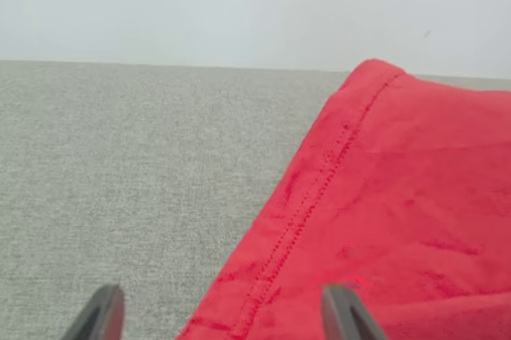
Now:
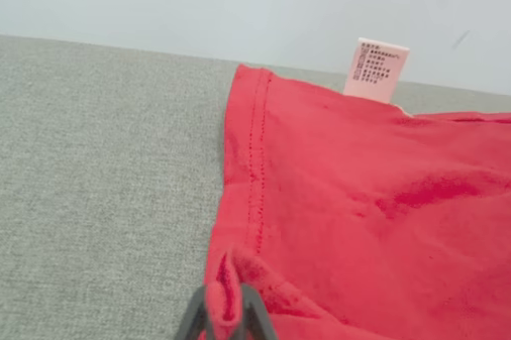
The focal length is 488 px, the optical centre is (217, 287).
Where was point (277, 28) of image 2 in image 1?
[249, 33]
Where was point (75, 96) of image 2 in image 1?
[60, 112]
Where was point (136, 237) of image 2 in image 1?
[122, 233]
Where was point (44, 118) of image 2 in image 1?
[33, 134]
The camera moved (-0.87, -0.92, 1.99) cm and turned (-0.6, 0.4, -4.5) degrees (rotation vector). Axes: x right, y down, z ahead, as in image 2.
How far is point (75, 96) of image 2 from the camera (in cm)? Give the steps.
In image 1: (60, 112)
Lens distortion: small
With the camera's turn undone = (60, 112) rotated by (0.6, -0.4, 4.5) degrees = (70, 94)
Parallax in x = 70 − 75 = -5 px, too small to triangulate
Estimated depth ≈ 26.2 cm
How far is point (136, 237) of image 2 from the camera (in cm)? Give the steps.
In image 1: (122, 233)
Lens distortion: small
With the camera's turn undone = (122, 233) rotated by (0.6, -0.4, 4.5) degrees = (123, 220)
Parallax in y = 220 − 237 = -17 px
Pixels from centre = 220 − 287 = -67 px
Depth = (focal length × move down − pixels from centre × move ahead) ÷ parallax = (488 × (-0.92) − (-67) × 1.99) ÷ (-17) = (-448.96 − (-133.33)) ÷ (-17) = -315.63 ÷ (-17) = 18.6 cm
